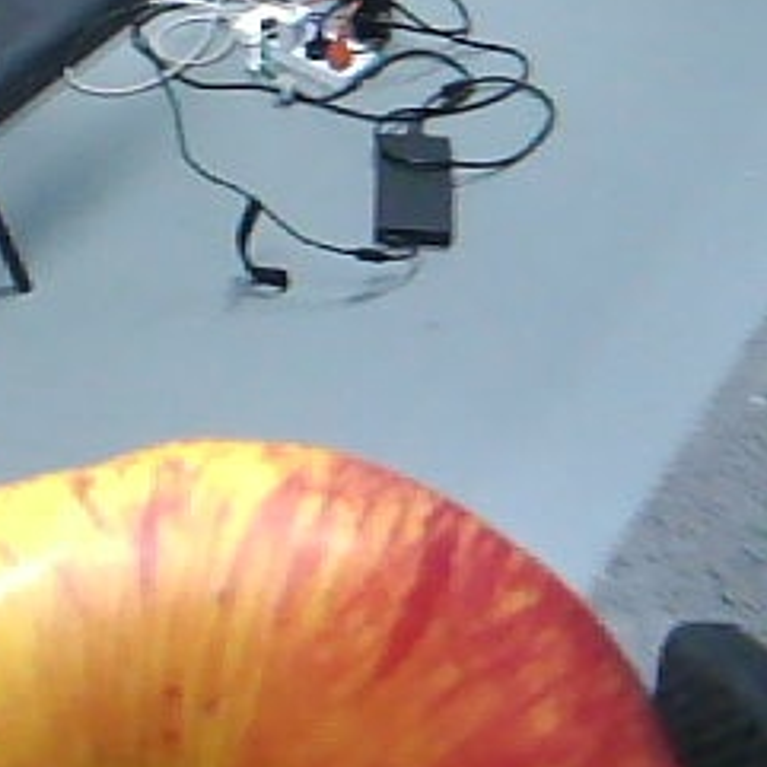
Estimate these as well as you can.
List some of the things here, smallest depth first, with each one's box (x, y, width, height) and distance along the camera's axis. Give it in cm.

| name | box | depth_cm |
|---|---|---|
| black power adapter | [372, 130, 83, 118] | 205.8 |
| white power strip | [232, 3, 144, 96] | 228.0 |

